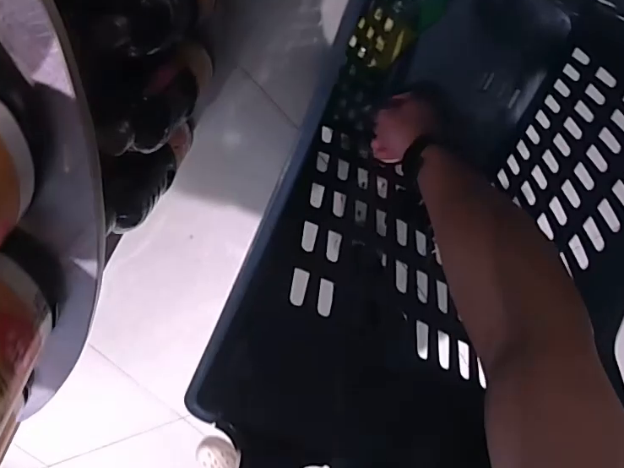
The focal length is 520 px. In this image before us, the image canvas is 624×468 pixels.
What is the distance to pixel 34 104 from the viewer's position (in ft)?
0.827

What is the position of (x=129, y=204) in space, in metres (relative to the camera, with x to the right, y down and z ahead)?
(-0.215, -0.039, 0.596)

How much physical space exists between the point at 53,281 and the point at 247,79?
2.052ft

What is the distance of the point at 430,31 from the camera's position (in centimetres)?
74.1

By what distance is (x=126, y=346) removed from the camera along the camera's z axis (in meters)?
1.190

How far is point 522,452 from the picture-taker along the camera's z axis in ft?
0.792

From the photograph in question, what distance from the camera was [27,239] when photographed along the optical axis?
30.3 cm

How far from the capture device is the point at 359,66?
0.724 metres

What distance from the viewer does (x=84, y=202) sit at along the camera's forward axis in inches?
11.74

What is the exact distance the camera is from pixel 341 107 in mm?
812

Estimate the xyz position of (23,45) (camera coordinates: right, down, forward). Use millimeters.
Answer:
(-142, -109, 234)

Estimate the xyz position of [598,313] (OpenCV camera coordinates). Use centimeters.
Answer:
(31.8, 6.4, 50.1)

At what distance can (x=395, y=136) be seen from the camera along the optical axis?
0.562m
